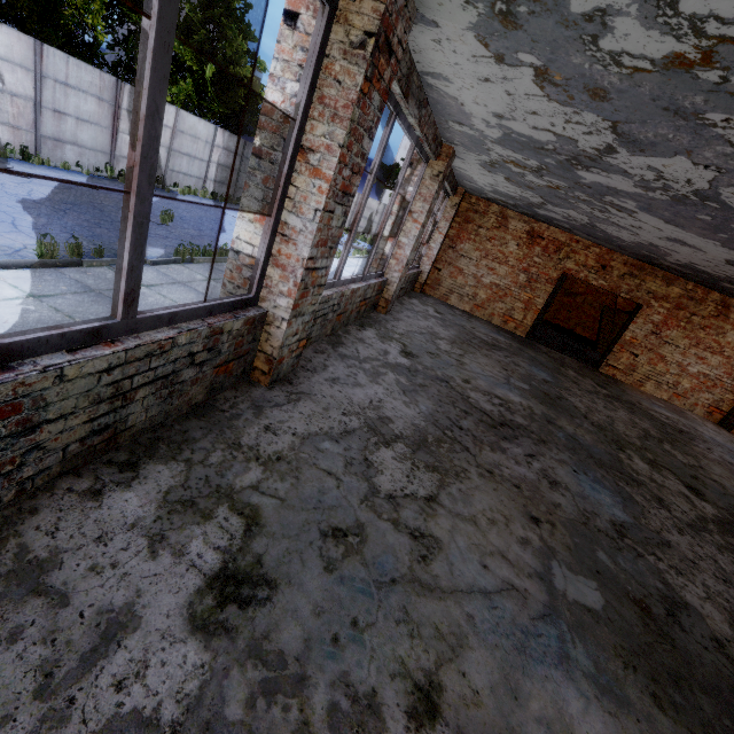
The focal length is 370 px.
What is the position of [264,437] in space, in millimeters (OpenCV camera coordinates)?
(-787, 541, 2814)

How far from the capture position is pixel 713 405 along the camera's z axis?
10.8 metres

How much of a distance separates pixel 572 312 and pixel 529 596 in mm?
19857

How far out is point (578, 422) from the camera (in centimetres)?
603

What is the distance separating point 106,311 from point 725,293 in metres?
14.1

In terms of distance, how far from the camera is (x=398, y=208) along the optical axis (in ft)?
22.7

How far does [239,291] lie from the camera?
3252mm

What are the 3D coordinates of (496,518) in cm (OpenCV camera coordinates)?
(105, 124, 299)

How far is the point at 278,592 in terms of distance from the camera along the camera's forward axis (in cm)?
183

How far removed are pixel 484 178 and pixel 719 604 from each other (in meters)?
7.76

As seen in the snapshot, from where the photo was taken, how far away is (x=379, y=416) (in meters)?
3.75

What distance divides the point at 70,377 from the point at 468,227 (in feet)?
37.5

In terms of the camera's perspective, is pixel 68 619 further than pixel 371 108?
No

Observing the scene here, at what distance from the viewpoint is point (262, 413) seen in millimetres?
3072

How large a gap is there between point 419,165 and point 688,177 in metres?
4.09

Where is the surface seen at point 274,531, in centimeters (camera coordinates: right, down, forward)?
(-53, 95, 212)

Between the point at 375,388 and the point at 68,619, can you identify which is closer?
the point at 68,619

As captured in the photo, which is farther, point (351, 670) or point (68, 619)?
point (351, 670)

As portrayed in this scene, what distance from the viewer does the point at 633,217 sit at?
19.8ft

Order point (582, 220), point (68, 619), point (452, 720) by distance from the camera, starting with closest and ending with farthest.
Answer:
point (68, 619), point (452, 720), point (582, 220)

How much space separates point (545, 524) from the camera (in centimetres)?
317

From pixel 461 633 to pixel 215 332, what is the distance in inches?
95.0

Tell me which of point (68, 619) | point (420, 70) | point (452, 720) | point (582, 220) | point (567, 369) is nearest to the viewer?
point (68, 619)
